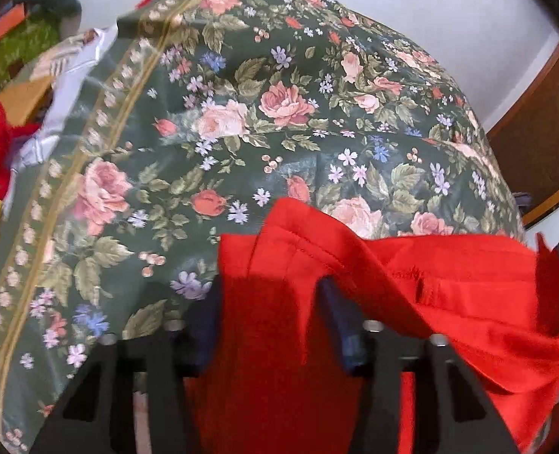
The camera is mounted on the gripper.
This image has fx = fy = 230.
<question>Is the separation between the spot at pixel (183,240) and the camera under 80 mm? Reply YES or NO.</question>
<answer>NO</answer>
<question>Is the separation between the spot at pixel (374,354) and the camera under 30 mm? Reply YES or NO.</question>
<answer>NO</answer>
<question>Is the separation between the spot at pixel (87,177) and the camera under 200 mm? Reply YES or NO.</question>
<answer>YES</answer>
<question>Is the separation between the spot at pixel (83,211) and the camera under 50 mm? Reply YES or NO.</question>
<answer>NO</answer>
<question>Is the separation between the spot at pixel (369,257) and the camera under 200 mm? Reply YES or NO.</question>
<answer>YES</answer>
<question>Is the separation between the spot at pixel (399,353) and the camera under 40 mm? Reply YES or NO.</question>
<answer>NO</answer>
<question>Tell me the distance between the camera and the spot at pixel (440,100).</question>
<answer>250 mm</answer>
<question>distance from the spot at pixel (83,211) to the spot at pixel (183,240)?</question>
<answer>82 mm</answer>
